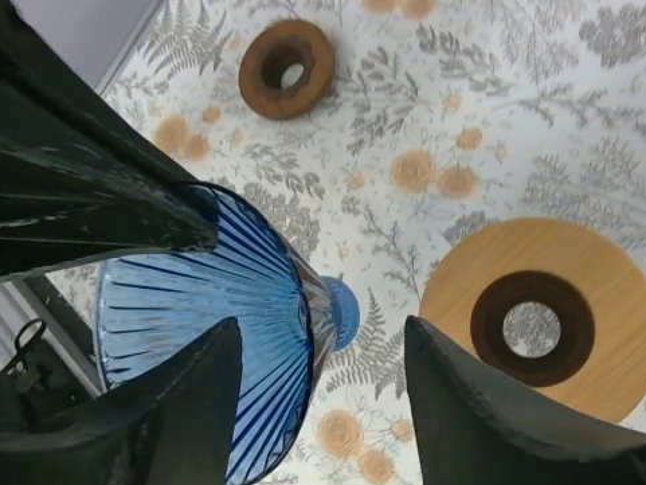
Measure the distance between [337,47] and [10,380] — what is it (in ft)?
1.459

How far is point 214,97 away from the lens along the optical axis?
0.572 metres

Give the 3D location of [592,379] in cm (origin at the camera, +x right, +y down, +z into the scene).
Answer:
(13.4, 6.8, 25.6)

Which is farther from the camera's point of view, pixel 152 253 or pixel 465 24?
pixel 465 24

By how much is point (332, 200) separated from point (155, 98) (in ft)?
0.859

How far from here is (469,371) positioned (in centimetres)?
9.7

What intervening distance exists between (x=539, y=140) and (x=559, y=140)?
1.5 centimetres

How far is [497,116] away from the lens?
44.6 cm

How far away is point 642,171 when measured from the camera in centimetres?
39.5

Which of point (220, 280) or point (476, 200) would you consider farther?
point (476, 200)

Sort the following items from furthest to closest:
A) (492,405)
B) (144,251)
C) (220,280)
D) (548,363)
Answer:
(548,363) → (220,280) → (144,251) → (492,405)

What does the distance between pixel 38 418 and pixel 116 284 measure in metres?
0.415

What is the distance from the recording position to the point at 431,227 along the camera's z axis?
451 mm

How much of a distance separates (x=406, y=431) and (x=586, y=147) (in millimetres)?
386

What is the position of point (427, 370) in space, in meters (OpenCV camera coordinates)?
(0.020, 0.025, 0.100)

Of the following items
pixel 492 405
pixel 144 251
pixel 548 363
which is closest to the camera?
pixel 492 405

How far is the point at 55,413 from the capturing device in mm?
525

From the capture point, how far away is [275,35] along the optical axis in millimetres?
519

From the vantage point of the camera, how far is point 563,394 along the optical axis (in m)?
0.259

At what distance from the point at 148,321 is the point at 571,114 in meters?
0.375

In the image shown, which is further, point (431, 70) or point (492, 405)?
point (431, 70)

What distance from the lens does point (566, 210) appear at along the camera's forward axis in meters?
0.411

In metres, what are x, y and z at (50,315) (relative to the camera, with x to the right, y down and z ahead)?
(-0.320, 0.085, 0.612)
